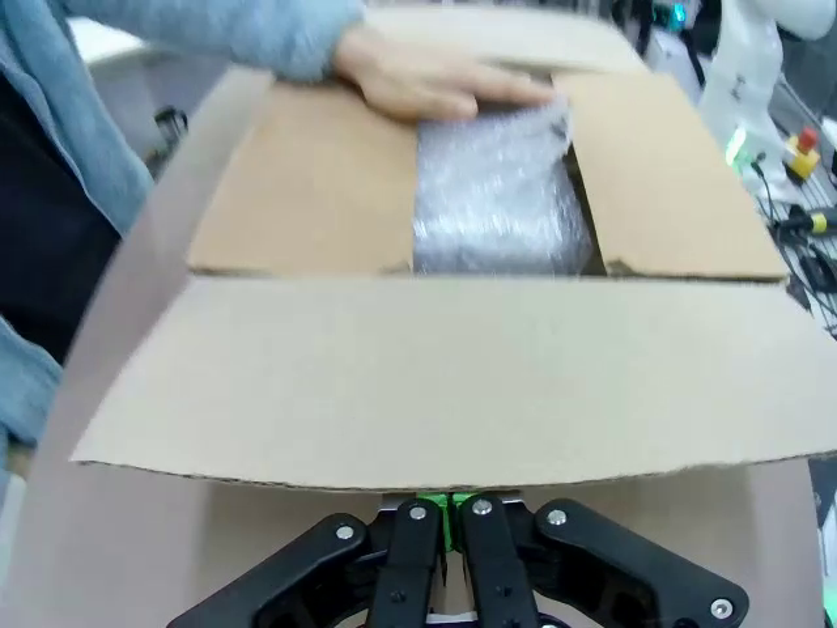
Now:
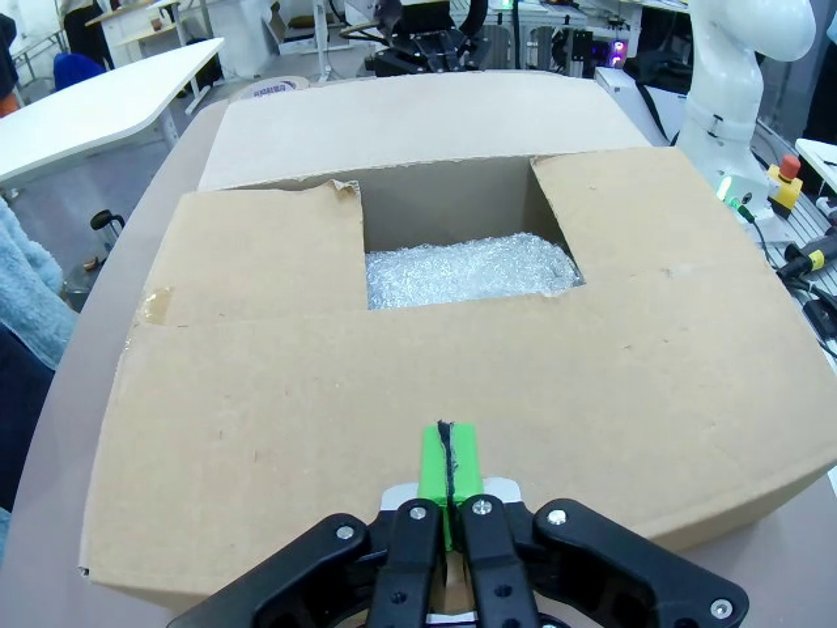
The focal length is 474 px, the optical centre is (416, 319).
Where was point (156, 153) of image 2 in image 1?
[215, 65]
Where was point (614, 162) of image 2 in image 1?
[615, 80]
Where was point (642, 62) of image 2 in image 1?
[697, 32]
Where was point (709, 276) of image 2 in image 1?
[669, 158]
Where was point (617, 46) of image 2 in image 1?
[677, 14]
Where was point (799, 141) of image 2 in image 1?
[825, 120]
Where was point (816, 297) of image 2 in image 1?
[814, 255]
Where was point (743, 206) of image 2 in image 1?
[756, 163]
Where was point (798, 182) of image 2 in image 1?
[815, 155]
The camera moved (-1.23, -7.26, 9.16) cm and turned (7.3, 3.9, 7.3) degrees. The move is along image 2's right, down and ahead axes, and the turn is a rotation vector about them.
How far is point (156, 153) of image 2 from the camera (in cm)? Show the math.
Same point in image 1: (215, 65)
Lens distortion: too large to triangulate
Depth by eye ≈ 251.3 cm
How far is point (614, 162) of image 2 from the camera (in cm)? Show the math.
Same point in image 1: (615, 80)
Lens distortion: too large to triangulate
Depth by eye ≈ 29.2 cm
